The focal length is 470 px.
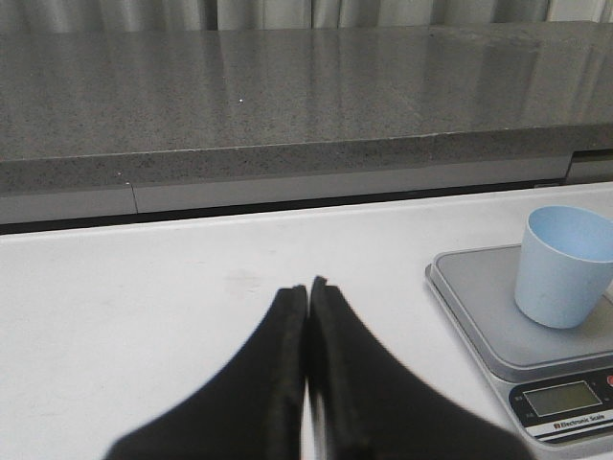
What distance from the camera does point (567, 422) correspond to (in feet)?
1.118

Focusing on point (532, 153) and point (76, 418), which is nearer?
point (76, 418)

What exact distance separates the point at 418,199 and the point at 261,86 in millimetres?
300

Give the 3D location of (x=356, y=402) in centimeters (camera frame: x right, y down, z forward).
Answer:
(0.7, 2.8, 6.9)

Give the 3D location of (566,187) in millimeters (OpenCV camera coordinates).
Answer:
(365, -30, 667)

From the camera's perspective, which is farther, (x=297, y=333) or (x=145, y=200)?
(x=145, y=200)

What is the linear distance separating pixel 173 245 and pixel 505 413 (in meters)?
0.373

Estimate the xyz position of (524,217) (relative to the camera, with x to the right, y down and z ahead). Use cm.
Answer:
(27.7, 1.1, 60.4)

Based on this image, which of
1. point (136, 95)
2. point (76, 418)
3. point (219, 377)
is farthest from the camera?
point (136, 95)

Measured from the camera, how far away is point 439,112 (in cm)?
64.6

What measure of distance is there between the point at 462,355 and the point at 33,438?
1.142 ft

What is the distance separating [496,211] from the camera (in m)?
0.614

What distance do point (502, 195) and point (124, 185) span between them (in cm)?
49.1

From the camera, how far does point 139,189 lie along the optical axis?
562 mm

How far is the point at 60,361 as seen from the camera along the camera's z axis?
1.338 feet

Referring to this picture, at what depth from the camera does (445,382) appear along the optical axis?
0.391 metres

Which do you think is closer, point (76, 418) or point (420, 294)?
point (76, 418)

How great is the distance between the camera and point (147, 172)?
0.547 meters

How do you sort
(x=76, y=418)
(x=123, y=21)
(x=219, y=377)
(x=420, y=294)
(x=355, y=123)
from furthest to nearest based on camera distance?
1. (x=123, y=21)
2. (x=355, y=123)
3. (x=420, y=294)
4. (x=76, y=418)
5. (x=219, y=377)

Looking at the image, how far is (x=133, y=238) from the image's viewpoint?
0.558 m

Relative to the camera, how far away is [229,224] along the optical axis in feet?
1.907

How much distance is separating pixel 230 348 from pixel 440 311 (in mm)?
204

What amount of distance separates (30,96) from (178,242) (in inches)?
13.58
